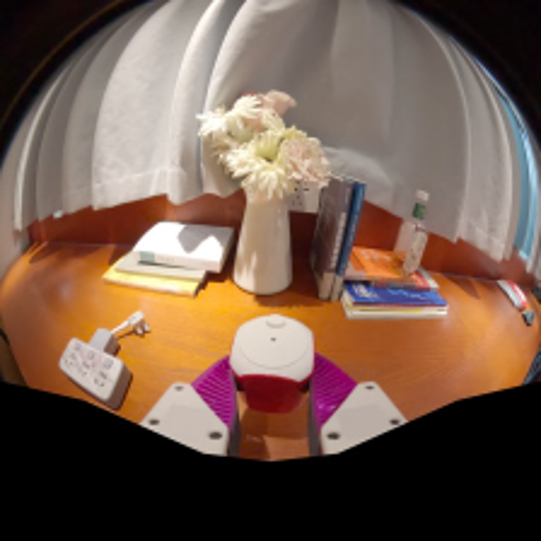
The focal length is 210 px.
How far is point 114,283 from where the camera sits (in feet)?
1.29

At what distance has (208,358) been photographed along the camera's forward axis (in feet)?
0.91

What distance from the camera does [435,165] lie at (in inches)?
12.86

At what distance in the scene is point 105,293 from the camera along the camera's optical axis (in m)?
0.37

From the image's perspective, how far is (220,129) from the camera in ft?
0.80

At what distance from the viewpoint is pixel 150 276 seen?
1.333ft

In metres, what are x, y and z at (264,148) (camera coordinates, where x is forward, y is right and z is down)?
(0.262, -0.009, -0.170)

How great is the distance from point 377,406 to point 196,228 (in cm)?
50.8

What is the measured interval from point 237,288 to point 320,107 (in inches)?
17.43

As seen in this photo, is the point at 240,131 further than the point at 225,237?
No

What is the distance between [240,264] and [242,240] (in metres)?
0.05

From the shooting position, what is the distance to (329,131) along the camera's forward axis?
396mm

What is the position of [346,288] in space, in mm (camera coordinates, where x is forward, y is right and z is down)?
(404, 151, 38)

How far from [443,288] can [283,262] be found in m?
0.50

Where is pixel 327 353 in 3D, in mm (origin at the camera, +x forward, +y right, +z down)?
(299, 86, 129)

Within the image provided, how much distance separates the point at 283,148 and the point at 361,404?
29.1cm

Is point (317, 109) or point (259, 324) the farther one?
point (317, 109)

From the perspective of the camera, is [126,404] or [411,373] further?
[411,373]

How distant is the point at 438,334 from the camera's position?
321mm

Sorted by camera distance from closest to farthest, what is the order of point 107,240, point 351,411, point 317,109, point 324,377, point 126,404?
point 351,411 < point 324,377 < point 126,404 < point 317,109 < point 107,240

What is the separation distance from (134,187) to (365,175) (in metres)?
0.55

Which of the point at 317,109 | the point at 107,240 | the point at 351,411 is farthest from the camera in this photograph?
the point at 107,240

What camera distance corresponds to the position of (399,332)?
336 mm
